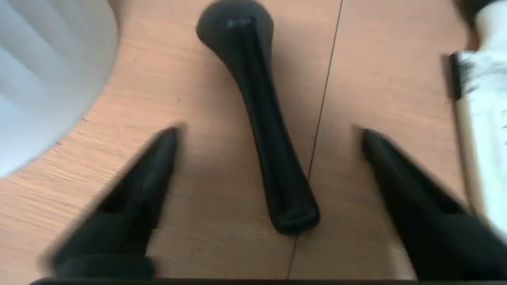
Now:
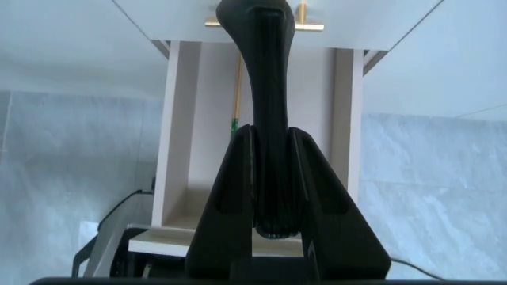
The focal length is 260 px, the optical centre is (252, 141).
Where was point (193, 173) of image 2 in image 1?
out of view
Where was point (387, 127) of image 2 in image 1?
out of view
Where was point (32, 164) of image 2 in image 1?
out of view
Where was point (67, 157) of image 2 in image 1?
out of view
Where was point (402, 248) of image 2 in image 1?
out of view
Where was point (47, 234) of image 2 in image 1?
out of view
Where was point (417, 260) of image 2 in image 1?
out of view
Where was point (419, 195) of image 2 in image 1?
out of view
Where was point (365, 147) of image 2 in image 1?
out of view
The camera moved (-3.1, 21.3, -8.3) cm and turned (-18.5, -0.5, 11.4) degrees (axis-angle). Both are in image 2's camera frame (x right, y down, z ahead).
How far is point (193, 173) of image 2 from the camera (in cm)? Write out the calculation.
Same point in image 1: out of view, so can't triangulate
Depth ≈ 56.2 cm
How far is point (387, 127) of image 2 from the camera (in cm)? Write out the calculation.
Same point in image 1: out of view, so can't triangulate
Depth ≈ 93.2 cm
